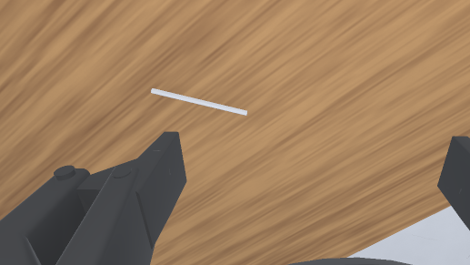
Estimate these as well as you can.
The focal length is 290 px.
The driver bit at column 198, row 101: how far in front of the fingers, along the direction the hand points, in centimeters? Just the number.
9.5
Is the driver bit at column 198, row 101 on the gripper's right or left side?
left
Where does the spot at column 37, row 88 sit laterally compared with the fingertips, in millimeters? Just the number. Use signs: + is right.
-180
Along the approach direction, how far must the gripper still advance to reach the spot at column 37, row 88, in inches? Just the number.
3.7
